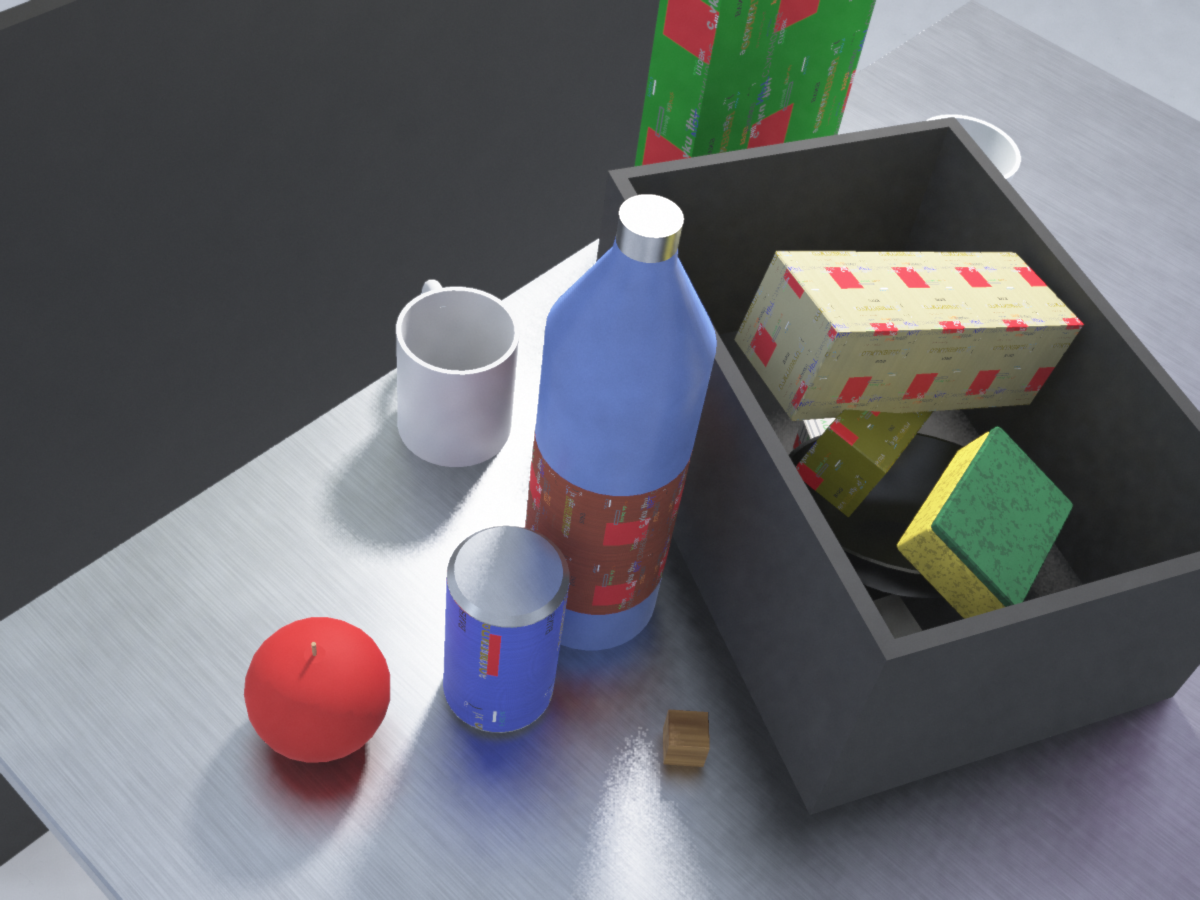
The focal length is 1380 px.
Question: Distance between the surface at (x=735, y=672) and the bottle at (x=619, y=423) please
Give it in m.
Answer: Roughly 0.234 m.

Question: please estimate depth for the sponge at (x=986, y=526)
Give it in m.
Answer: The sponge at (x=986, y=526) sits about 0.742 m away.

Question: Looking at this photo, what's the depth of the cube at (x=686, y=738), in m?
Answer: Roughly 0.791 m from the viewpoint.

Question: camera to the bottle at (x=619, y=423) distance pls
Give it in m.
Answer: It's 0.688 m away.

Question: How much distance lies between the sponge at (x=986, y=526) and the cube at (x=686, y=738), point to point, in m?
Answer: About 0.208 m.

